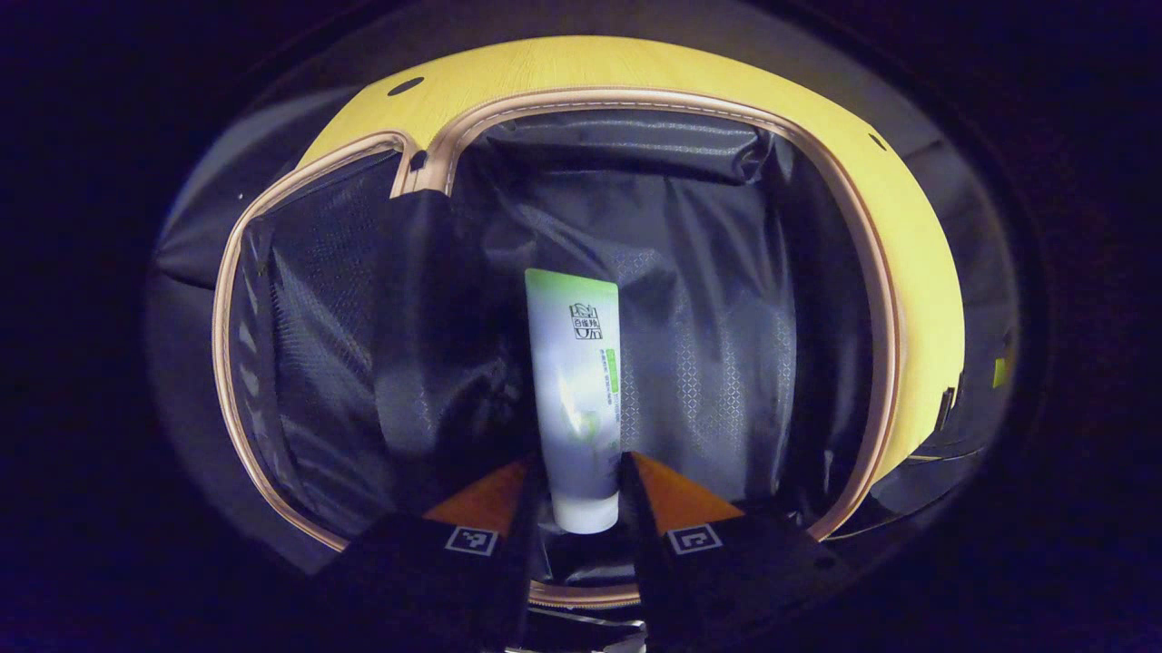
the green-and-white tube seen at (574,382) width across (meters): 0.034
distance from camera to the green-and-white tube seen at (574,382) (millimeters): 108
